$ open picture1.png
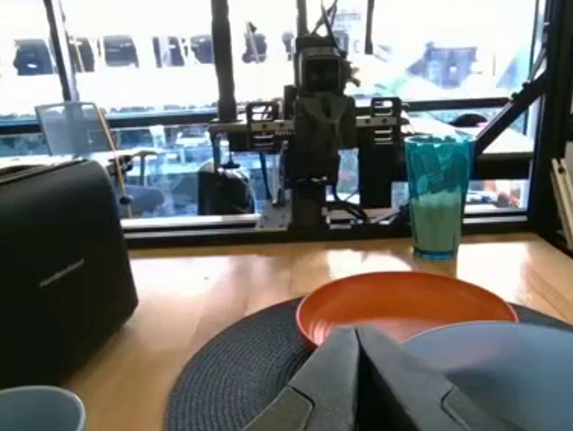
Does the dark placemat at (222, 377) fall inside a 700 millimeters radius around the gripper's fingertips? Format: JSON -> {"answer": true}
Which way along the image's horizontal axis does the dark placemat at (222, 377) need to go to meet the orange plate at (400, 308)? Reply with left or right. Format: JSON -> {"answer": "right"}
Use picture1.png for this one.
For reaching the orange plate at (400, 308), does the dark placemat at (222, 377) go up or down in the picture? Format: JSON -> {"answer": "up"}
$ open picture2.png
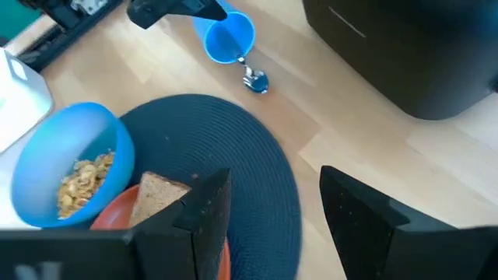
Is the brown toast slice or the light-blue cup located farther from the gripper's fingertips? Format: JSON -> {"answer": "light-blue cup"}
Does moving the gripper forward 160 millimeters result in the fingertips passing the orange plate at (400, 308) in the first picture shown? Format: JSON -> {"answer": false}
